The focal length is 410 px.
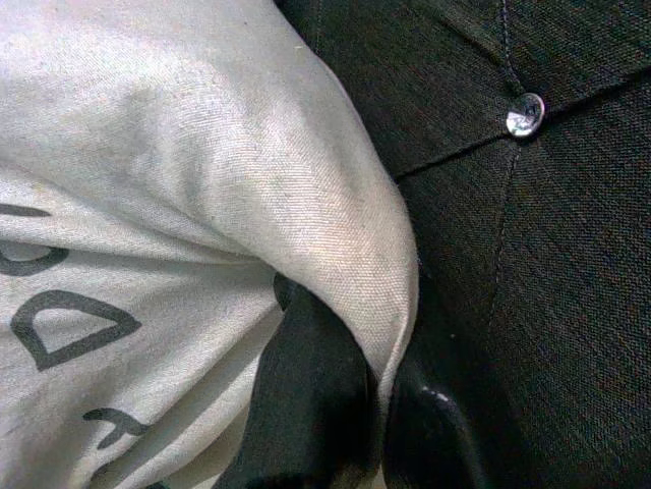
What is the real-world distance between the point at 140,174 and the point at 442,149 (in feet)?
0.501

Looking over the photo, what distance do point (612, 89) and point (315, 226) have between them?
12.1 centimetres

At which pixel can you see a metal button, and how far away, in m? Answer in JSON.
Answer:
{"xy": [526, 114], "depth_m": 0.157}

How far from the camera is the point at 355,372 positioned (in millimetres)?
61

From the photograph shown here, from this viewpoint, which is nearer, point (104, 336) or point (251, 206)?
point (251, 206)

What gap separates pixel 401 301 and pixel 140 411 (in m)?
0.075

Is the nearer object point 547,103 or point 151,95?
point 151,95

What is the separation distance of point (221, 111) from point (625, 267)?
13.3 cm

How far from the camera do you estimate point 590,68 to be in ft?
0.438

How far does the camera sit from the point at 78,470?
0.106 m

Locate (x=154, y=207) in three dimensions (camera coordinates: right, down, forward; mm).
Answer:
(-34, -7, 81)

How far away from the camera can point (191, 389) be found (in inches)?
4.04

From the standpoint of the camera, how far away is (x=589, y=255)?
14.2cm

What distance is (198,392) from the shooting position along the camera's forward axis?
103 mm

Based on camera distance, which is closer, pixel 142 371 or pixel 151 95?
pixel 151 95

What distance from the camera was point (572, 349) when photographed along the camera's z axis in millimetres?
151

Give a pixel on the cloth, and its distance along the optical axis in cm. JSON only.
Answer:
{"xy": [336, 234], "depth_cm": 6.2}

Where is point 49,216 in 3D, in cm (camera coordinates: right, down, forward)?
(-5.9, -0.5, 8.8)

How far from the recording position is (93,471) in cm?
10.9
